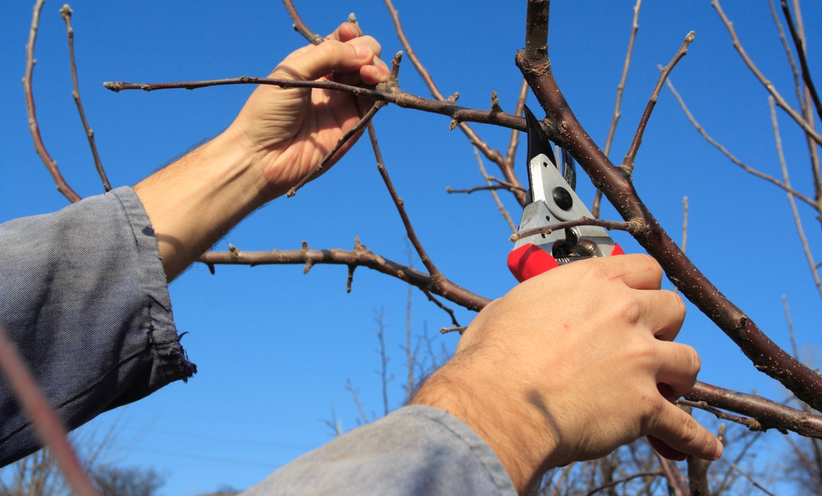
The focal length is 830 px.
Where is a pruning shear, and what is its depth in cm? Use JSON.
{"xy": [560, 242], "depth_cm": 44.8}
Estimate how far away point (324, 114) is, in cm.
57.2
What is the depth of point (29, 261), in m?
0.419
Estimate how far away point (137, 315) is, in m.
0.443
